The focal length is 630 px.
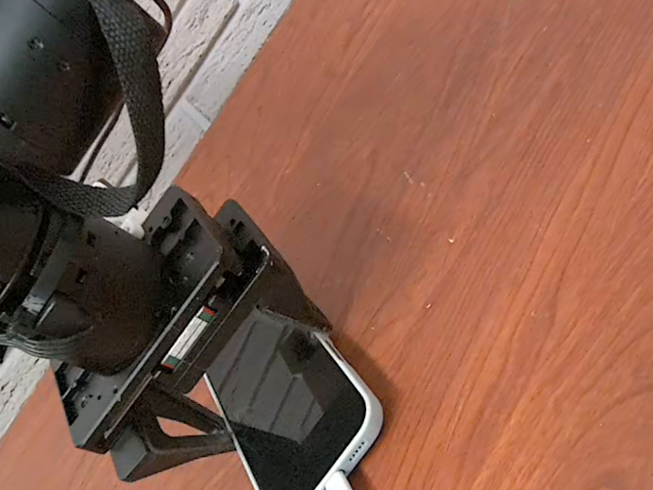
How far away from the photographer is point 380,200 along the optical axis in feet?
1.291

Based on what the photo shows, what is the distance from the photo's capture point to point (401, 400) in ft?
0.959

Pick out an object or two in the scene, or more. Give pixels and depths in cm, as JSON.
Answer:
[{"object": "phone", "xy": [300, 442], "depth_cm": 30.3}]

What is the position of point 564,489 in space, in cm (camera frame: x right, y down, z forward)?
(8.7, 8.3, 21.7)

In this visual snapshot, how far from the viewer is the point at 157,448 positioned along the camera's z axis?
0.286 m

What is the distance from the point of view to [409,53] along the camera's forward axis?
47.3 cm

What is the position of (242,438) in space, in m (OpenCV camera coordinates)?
(-0.043, 0.096, 0.326)

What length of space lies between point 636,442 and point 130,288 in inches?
7.75

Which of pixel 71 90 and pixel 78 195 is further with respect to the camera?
pixel 78 195

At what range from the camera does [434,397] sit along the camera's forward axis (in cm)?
27.9

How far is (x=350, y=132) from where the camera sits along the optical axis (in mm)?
463

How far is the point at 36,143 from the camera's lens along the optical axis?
0.213 metres

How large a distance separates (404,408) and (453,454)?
0.038m

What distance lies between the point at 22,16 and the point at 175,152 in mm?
500

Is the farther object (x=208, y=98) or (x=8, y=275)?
(x=208, y=98)

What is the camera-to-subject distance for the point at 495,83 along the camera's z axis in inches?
15.10

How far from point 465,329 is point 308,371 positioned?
0.274 ft
